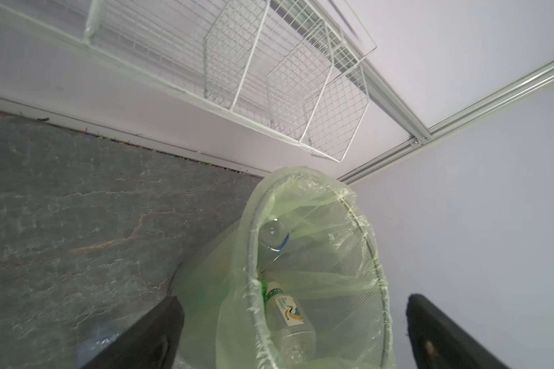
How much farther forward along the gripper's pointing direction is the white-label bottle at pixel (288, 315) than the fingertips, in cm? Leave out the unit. 18.0
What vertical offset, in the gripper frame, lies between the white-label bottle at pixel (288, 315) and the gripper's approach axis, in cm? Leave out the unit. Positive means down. 26.2
